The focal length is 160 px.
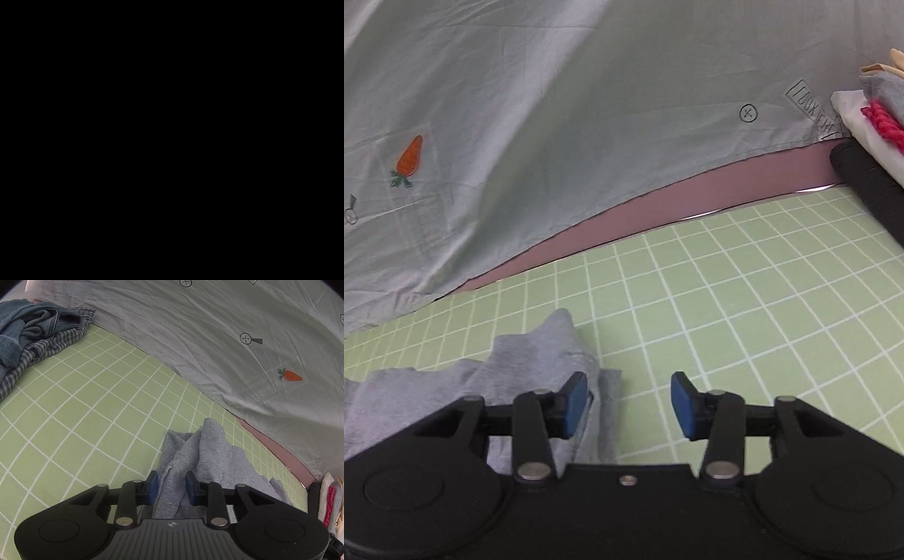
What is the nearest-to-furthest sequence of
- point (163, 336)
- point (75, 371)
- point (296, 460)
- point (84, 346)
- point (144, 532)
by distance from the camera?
point (144, 532) → point (75, 371) → point (84, 346) → point (163, 336) → point (296, 460)

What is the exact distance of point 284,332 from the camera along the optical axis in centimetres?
22.7

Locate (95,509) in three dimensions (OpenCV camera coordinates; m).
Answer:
(-0.037, 0.035, 0.065)

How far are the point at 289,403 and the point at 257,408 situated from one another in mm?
95

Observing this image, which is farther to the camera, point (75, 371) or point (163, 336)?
point (163, 336)

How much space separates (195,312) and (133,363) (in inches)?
7.39

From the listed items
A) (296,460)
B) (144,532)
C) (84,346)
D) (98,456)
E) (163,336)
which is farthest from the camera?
(296,460)

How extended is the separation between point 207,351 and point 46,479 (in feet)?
1.28

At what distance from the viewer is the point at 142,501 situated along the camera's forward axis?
3.60 inches

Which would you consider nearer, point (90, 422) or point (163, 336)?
point (90, 422)

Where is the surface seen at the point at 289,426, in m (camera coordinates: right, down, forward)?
(0.367, -0.032, 0.401)

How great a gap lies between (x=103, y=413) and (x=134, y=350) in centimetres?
20.8

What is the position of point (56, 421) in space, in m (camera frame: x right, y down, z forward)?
(-0.149, -0.021, 0.167)

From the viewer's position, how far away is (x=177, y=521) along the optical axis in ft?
0.20

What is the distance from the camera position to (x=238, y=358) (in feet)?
1.05

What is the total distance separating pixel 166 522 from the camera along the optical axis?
61mm

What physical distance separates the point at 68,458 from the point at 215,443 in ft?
0.55

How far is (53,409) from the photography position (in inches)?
6.76

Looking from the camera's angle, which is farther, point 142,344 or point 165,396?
point 142,344

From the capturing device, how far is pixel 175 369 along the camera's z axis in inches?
14.31

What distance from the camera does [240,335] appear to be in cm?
28.0

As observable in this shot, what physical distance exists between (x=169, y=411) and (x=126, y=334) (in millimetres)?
239

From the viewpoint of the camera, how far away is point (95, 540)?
0.04m
